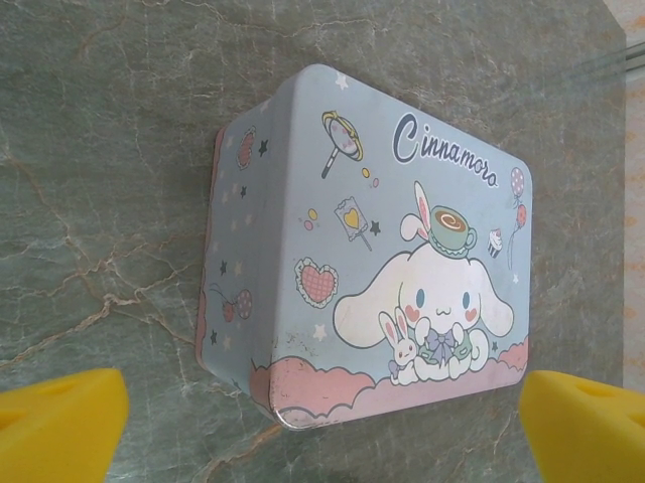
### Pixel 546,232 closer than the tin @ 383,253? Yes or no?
no

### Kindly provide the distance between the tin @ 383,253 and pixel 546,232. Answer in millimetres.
Around 337 mm.

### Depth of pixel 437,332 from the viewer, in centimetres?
Approximately 17.8 cm.

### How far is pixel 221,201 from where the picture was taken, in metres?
0.180 m.

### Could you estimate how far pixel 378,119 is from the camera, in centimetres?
The camera is 15.8 cm from pixel 378,119.

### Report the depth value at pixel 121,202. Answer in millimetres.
The depth is 169 mm.

